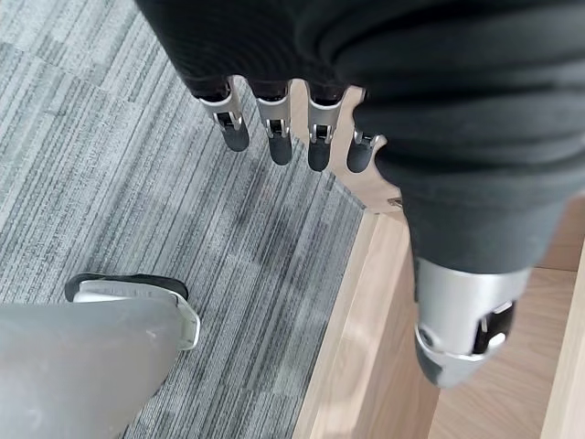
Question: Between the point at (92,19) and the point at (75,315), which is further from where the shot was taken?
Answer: the point at (92,19)

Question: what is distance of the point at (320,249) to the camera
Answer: 65.7 centimeters

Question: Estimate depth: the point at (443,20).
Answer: 4.2 centimeters

